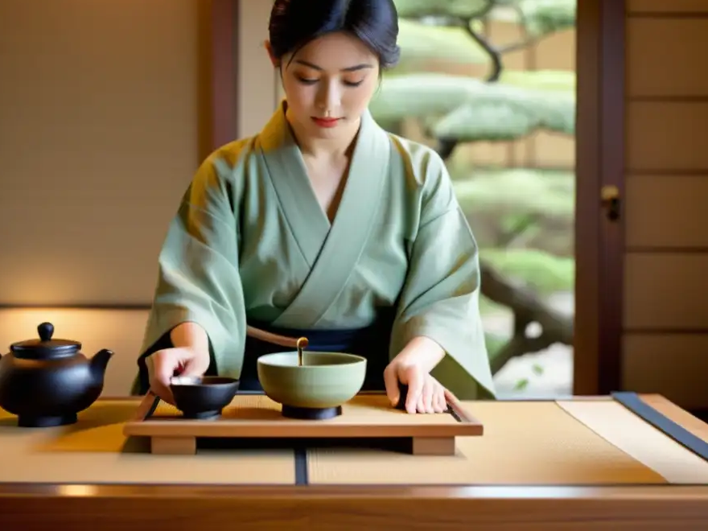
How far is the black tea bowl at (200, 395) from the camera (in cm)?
164.6
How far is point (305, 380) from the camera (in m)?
1.64
